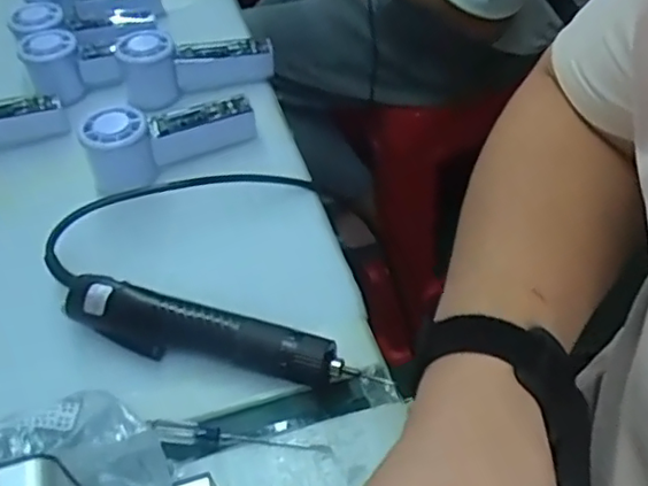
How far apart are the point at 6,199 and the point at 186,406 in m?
0.333

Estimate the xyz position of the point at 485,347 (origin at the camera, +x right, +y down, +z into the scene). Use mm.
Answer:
(70, 45, 296)

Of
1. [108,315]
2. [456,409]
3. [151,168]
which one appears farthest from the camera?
[151,168]

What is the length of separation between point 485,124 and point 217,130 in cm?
51.1

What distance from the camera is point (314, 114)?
105.0cm

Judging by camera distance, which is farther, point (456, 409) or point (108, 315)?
point (108, 315)

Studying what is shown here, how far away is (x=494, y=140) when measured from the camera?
0.402 metres

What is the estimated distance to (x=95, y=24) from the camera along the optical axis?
2.510ft

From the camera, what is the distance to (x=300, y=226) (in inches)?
23.19

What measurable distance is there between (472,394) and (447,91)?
73.9cm

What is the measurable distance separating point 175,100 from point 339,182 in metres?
0.518

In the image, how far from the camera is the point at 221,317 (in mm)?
464

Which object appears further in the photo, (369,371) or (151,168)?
(151,168)

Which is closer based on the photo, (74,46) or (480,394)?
(480,394)

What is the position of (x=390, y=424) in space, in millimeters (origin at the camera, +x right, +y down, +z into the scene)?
(42, 116, 440)

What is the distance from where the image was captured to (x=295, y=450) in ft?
1.409

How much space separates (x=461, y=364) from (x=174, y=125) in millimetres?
414

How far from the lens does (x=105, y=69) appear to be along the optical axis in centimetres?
71.2

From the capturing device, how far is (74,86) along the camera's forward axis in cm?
71.0

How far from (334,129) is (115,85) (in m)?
0.440

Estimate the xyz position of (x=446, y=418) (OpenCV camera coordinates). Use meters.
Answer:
(0.048, 0.068, 0.267)

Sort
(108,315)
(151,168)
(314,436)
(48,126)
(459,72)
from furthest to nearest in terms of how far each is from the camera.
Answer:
(459,72) > (48,126) > (151,168) > (108,315) > (314,436)

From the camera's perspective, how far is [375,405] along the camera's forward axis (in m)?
0.455
